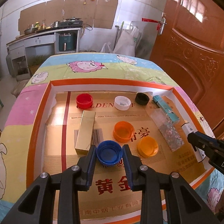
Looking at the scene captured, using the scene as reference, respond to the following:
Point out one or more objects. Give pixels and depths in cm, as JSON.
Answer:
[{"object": "blue cap", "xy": [109, 153], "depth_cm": 11.7}, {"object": "orange-rimmed tray", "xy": [111, 81], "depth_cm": 21.0}]

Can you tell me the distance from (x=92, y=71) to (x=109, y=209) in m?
0.315

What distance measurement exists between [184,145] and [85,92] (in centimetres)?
22.6

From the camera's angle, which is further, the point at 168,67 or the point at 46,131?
the point at 168,67

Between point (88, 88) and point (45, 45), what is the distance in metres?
1.783

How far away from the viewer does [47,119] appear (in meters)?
0.150

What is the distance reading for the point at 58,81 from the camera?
18.2 centimetres

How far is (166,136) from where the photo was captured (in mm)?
160

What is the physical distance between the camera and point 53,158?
113 mm

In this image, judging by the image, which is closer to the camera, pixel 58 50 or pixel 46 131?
pixel 46 131

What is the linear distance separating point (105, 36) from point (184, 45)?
1.462 m

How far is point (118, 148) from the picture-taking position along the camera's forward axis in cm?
11.9

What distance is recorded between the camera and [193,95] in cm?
50.2

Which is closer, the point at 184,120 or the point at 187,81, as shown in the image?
the point at 184,120

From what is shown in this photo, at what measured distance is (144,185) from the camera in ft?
0.195

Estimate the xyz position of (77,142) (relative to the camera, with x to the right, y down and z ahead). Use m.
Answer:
(-0.041, 0.035, 0.117)

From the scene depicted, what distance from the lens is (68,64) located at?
31.7 centimetres

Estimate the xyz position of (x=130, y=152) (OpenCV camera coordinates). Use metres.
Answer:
(0.018, 0.040, 0.099)
